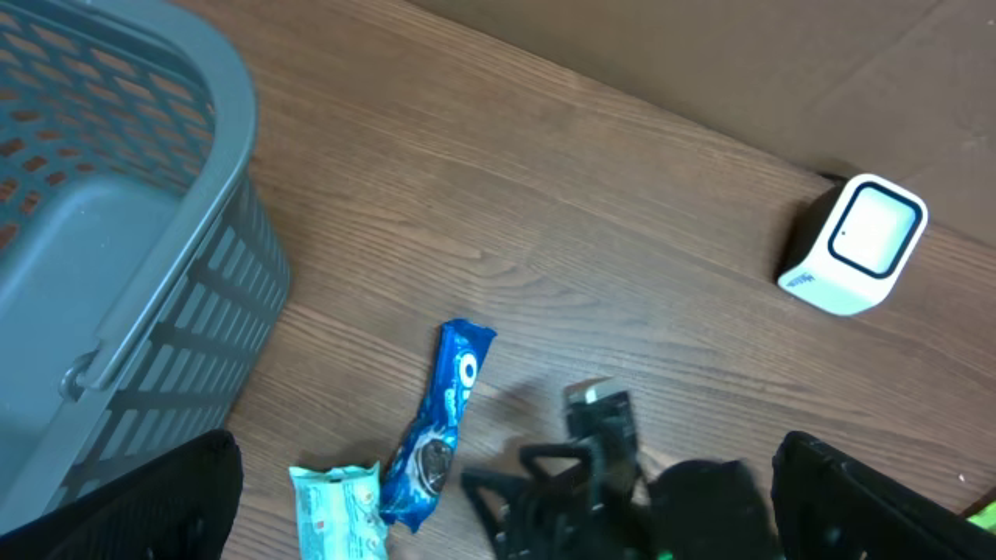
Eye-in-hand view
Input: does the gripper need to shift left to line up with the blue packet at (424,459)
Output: Yes
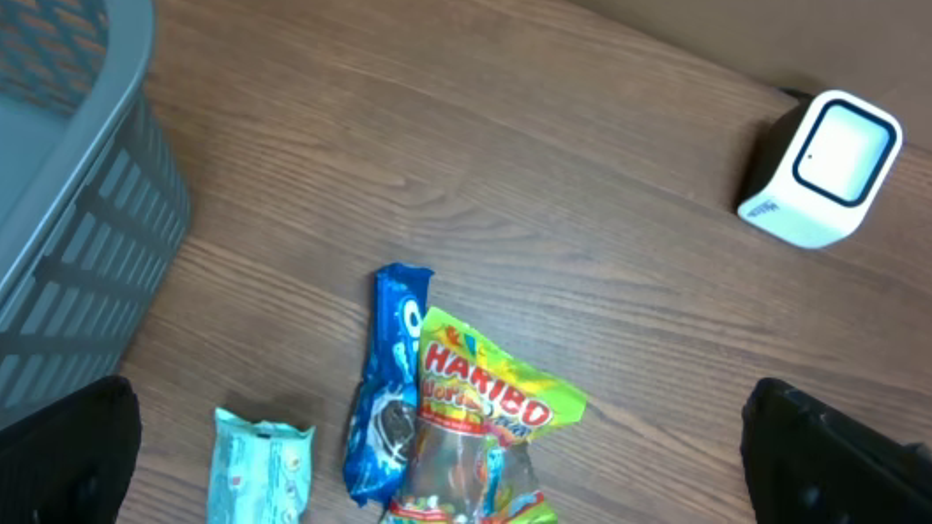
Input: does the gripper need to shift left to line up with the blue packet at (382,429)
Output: Yes
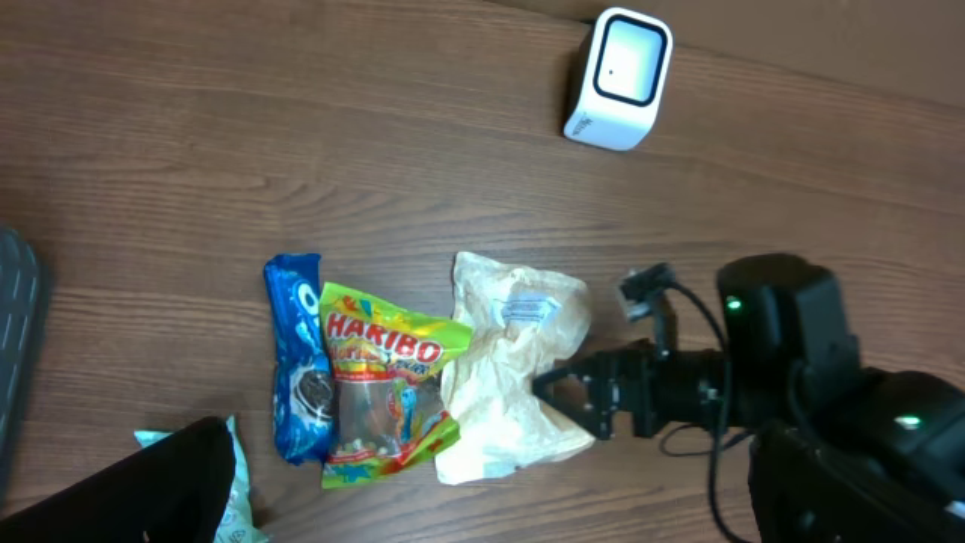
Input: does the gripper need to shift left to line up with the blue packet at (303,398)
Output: Yes
